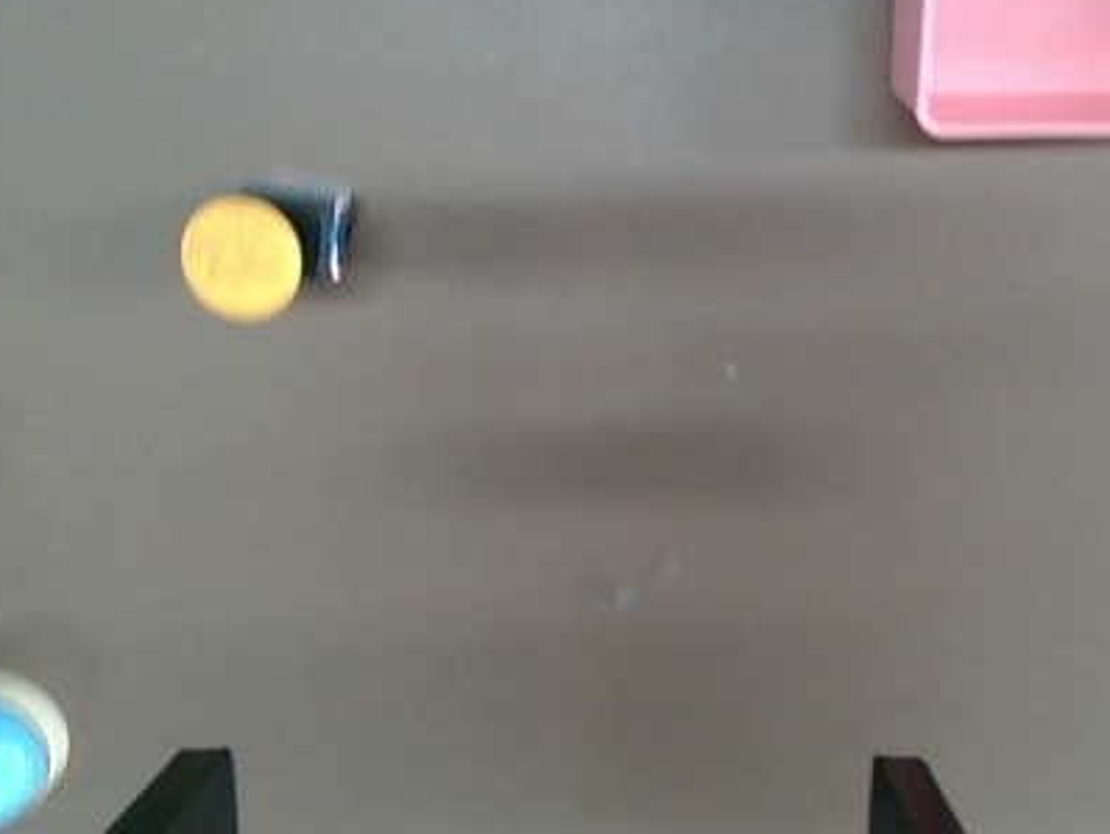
Wider than 0.02 m? I mean the yellow button. True or false? True
Estimate depth: the yellow button. 0.34 m.
